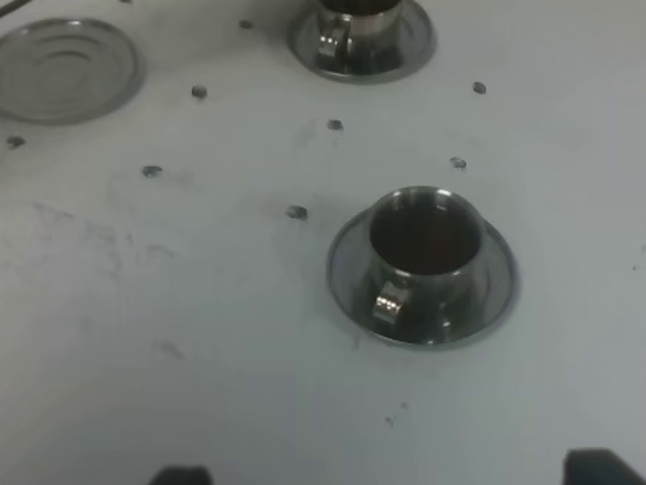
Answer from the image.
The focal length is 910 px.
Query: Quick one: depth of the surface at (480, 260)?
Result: 43.6 cm
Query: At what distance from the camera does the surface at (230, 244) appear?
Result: 48.3 cm
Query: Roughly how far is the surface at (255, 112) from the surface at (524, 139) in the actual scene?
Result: 16.1 cm
